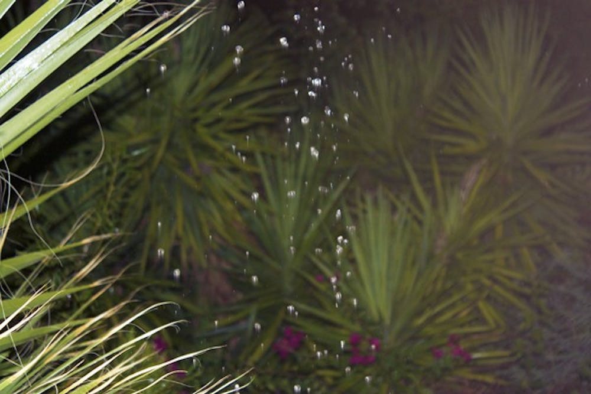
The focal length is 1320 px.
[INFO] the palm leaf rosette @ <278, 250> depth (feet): 15
